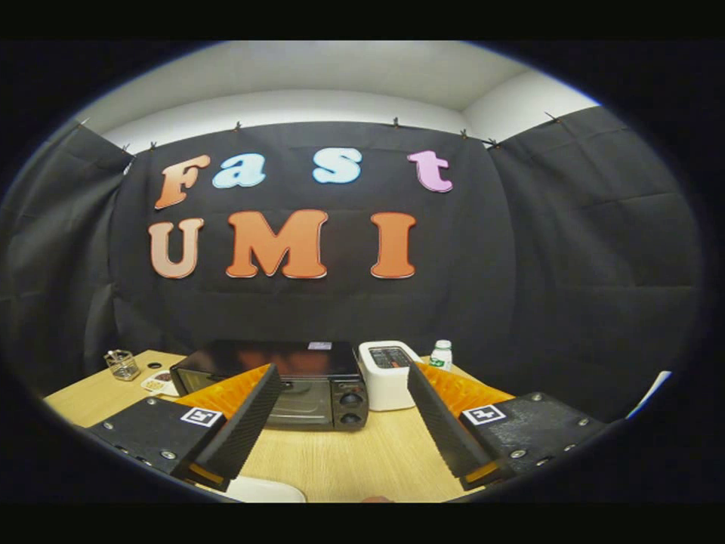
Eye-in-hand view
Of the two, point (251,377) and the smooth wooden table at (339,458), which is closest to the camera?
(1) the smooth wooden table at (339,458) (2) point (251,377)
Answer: (2) point (251,377)
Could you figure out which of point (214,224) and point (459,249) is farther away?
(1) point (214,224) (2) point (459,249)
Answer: (2) point (459,249)
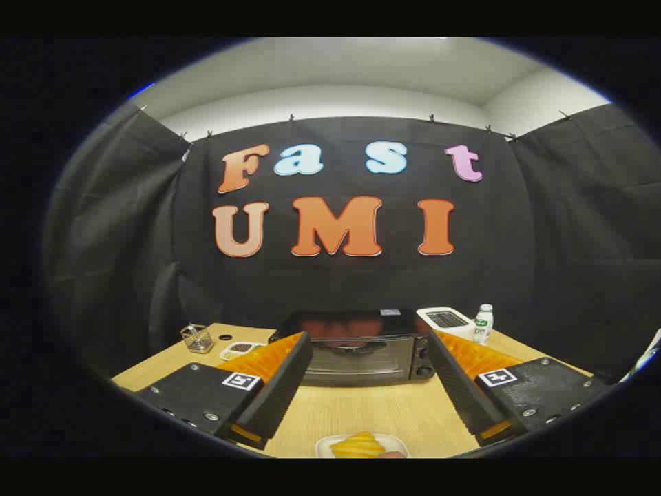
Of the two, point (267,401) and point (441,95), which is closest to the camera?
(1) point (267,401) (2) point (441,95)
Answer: (1) point (267,401)
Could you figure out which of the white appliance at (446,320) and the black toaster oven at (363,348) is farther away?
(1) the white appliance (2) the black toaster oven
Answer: (1) the white appliance
